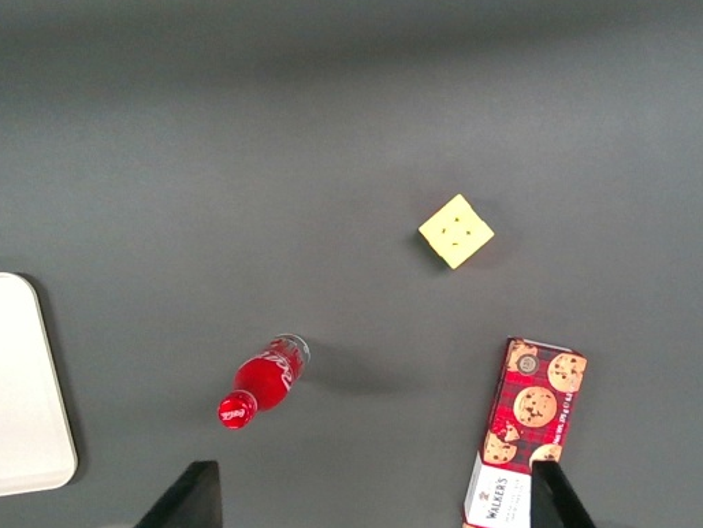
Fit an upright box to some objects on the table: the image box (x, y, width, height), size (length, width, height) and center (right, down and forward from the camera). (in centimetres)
- red soda bottle: [219, 334, 90, 96]; [4.6, 4.5, 18.3]; [-8.0, 10.7, 53.6] cm

